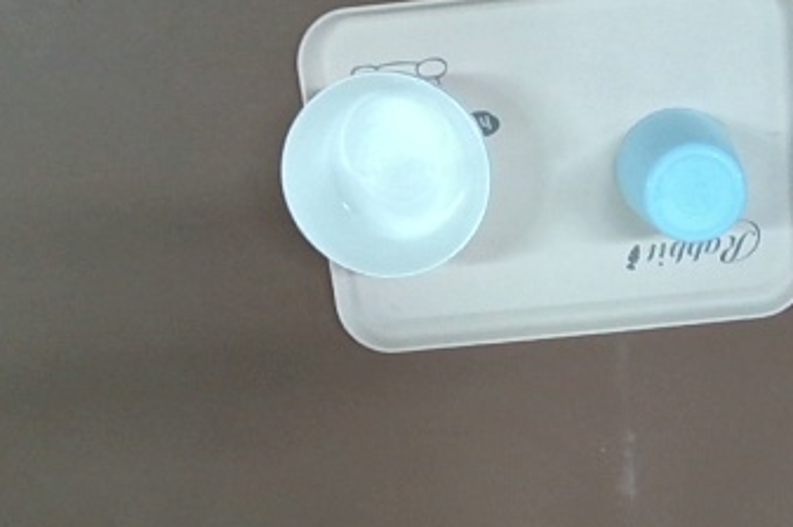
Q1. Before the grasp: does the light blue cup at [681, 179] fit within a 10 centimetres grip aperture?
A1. Yes

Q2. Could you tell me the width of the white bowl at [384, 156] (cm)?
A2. Somewhere near 11.7 centimetres.

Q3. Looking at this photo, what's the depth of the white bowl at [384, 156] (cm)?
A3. 55.6 centimetres, roughly.

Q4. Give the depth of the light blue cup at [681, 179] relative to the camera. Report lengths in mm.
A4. About 485 millimetres.

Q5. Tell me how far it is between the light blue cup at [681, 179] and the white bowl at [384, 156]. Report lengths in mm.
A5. Roughly 184 millimetres.

